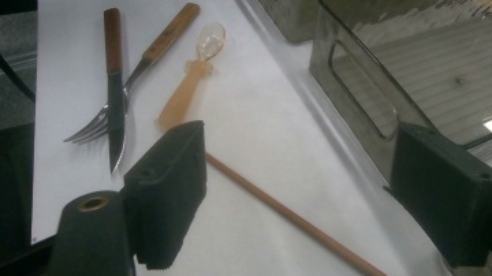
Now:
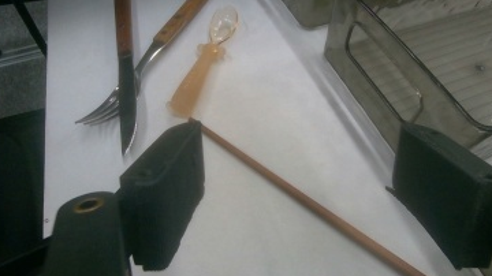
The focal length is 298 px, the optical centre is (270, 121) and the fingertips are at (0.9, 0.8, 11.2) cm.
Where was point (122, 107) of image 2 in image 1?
[111, 124]
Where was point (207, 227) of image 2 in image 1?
[193, 243]
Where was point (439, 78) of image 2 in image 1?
[415, 95]
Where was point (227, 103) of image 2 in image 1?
[214, 119]
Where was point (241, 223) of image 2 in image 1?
[227, 238]
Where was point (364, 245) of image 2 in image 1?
[346, 258]
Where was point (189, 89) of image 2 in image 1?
[177, 106]
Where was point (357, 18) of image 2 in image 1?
[338, 37]
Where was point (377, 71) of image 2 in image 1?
[360, 86]
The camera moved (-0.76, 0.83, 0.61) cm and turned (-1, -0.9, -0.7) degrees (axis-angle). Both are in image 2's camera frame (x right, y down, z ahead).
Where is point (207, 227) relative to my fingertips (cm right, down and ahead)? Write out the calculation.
In image 1: (193, 243)
Lens distortion: small
Without the rotation = (193, 243) rotated by (1, 0.9, 0.7) degrees = (197, 236)
Disparity in x = 197 - 207 = -10 px
Pixels from centre = 197 - 270 = -73 px
Depth = (focal length * move right - pixels from centre * move ahead) / disparity = (298 * (-0.76) - (-73) * 0.61) / (-10) = (-226.48 - (-44.53)) / (-10) = -181.95 / (-10) = 18.2 cm
Right of the camera = (x - centre x) * depth / focal length = (207 - 270) * 18.2 / 298 = -3.8 cm
Down from the camera = (y - centre y) * depth / focal length = (227 - 121) * 18.2 / 298 = 6.5 cm
From the fingertips = (right, down, depth) - fingertips = (-3.8, 6.5, 18.2) - (0.9, 0.8, 11.2) = (-4.7, 5.7, 7.0) cm
If I closed now, would that point be between the fingertips? no
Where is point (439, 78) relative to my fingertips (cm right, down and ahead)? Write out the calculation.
In image 1: (415, 95)
Lens distortion: small, but there's too little parallax to triangulate reliably
Depth by eye ≈ 26.7 cm
Right of the camera ≈ 15.3 cm
Down from the camera ≈ -3.9 cm
From the fingertips = (right, down, depth) - fingertips = (15.3, -3.9, 26.7) - (0.9, 0.8, 11.2) = (14.4, -4.7, 15.5) cm
If I closed now, would that point be between the fingertips? no
